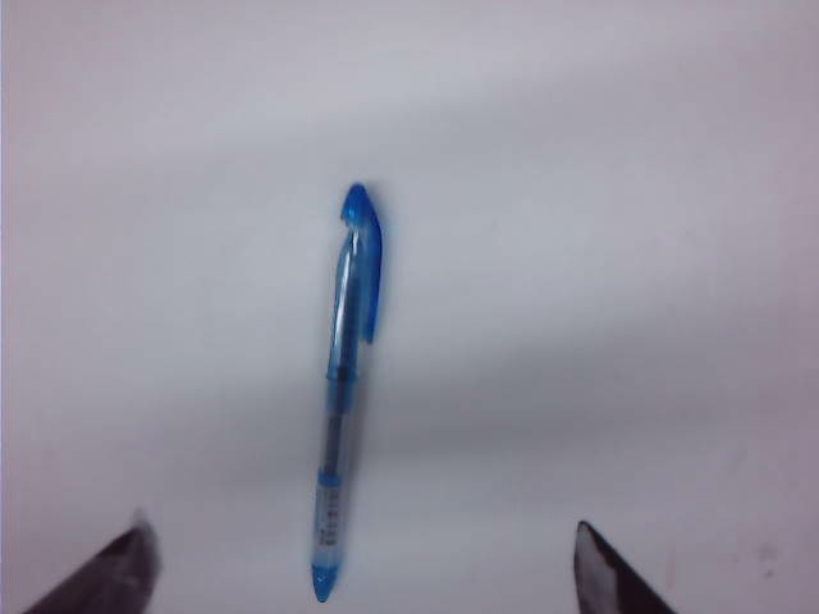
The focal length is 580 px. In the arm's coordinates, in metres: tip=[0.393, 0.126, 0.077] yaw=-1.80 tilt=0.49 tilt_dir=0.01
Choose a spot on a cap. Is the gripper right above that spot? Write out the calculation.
Cap: pixel (360, 262)
Spot straight below the gripper: (437, 384)
Offset right in the picture ≈ -0.027 m
Offset up in the picture ≈ 0.044 m
Picture right, in the arm's axes = (cos(yaw), sin(yaw)) = (cos(-1.80), sin(-1.80)) = (-0.227, -0.974)
Picture up, in the arm's axes = (-sin(yaw), cos(yaw)) = (0.974, -0.227)
Move = offset right × picture right + offset up × picture up = -0.027 × (-0.227, -0.974) + 0.044 × (0.974, -0.227) = (0.049, 0.016) m
New position = tip + move = (0.393, 0.126) + (0.049, 0.016) = (0.442, 0.142) m
Distance to move = √(0.049² + 0.016²) = 0.052 m
Lined up (within 0.02 m)? 0.052 ≥ 0.02, so no
